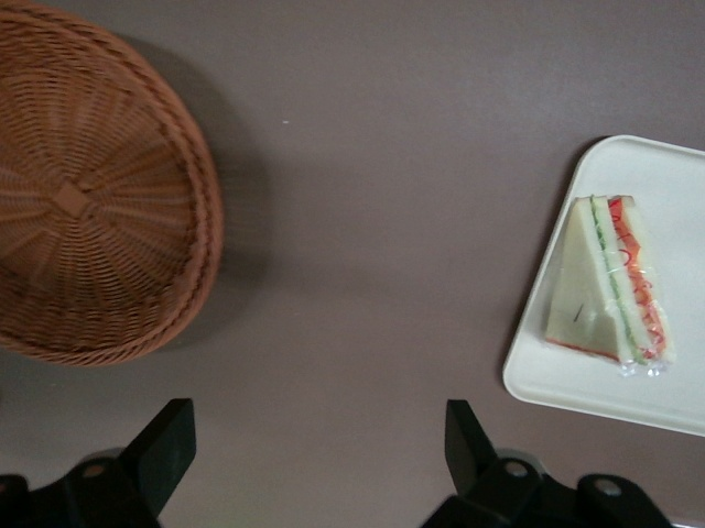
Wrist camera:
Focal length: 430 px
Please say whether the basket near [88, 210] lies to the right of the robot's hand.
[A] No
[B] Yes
A

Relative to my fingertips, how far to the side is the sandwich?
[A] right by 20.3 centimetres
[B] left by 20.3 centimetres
A

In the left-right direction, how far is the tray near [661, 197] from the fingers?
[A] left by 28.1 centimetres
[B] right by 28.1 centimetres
B

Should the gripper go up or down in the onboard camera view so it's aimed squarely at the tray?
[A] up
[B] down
A

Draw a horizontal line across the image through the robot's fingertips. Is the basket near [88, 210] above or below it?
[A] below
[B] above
B

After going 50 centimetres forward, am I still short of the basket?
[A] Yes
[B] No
B

